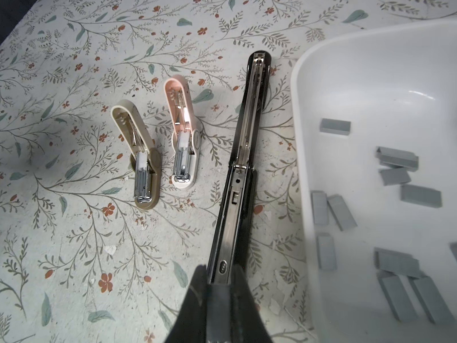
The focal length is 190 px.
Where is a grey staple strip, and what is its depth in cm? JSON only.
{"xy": [438, 312], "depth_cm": 13.8}
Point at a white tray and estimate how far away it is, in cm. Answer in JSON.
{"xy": [411, 80], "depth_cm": 18.8}
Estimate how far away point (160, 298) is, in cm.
18.7
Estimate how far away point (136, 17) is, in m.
0.37
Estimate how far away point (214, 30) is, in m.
0.31
